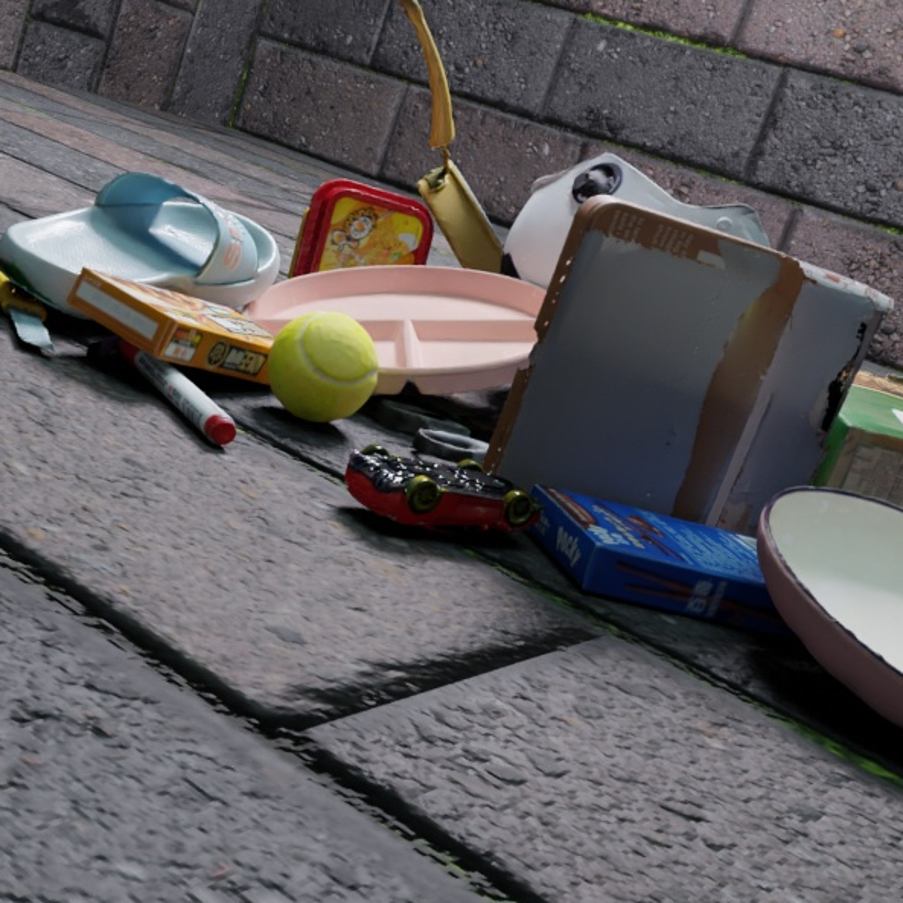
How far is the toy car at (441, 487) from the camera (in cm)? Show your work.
Endpoints: (343, 477), (539, 511)
Physical size: about 9.7 cm
Size in pixels = sqrt((539 - 343)^2 + (511 - 477)^2) = 199 px
Focal length: about 1400 px
Depth = focal length * physical size / size in pixels = 1400 * 9.7 / 199 = 68.2 cm
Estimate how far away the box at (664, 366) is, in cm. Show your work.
Endpoints: (543, 296), (841, 405)
Physical size: about 17.9 cm
Size in pixels = sqrt((841 - 543)^2 + (405 - 296)^2) = 317 px
Depth = focal length * physical size / size in pixels = 1400 * 17.9 / 317 = 79.1 cm
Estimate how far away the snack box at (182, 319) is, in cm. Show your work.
Endpoints: (67, 299), (268, 354)
Physical size: about 12.4 cm
Size in pixels = sqrt((268 - 67)^2 + (354 - 299)^2) = 208 px
Depth = focal length * physical size / size in pixels = 1400 * 12.4 / 208 = 83.5 cm
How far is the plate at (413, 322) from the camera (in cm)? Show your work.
Endpoints: (244, 312), (534, 324)
Physical size: about 20.2 cm
Size in pixels = sqrt((534 - 244)^2 + (324 - 312)^2) = 290 px
Depth = focal length * physical size / size in pixels = 1400 * 20.2 / 290 = 97.5 cm
